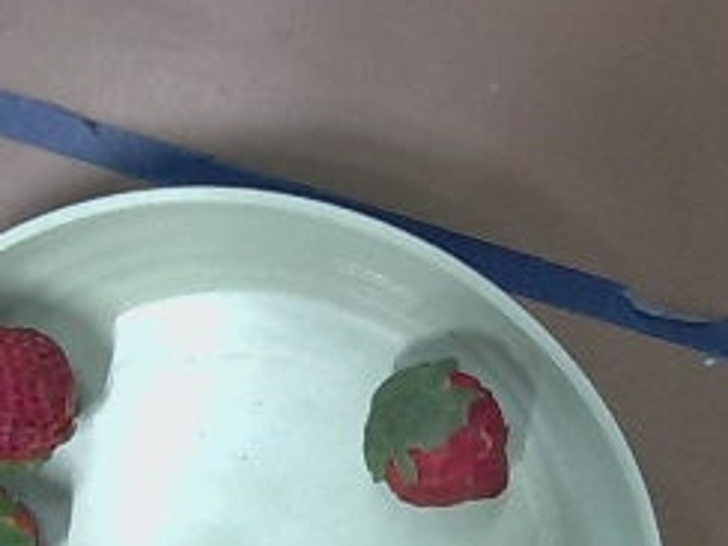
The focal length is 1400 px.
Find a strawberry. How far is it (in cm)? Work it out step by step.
Position in the image: (437, 428)
Edges: (430, 363), (439, 506)
Apparent size = √((439 − 430)² + (506 − 363)²) = 143 px
Real size ≈ 3.1 cm
Distance from the camera = focal length × real size ÷ apparent size = 1400 × 3.1 ÷ 143 = 30.3 cm
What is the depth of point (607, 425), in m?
0.289
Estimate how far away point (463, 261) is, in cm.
30.5
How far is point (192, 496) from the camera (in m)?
0.325
